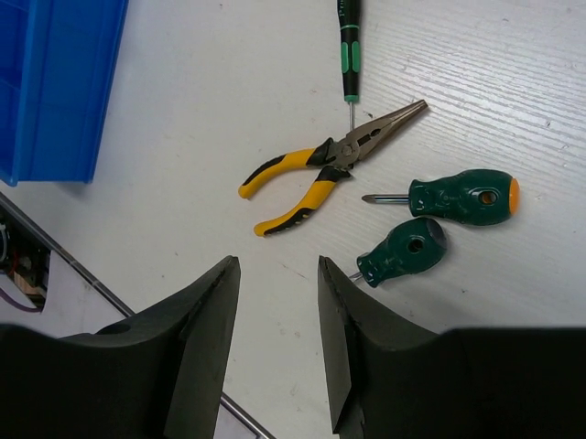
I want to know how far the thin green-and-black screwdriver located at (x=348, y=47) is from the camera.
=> 25.5 centimetres
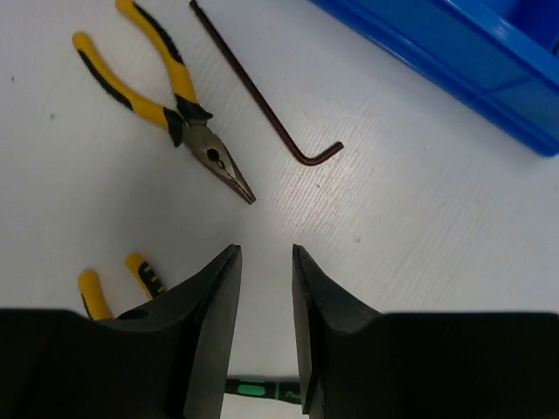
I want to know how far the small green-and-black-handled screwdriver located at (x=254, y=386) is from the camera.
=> 27.2 centimetres
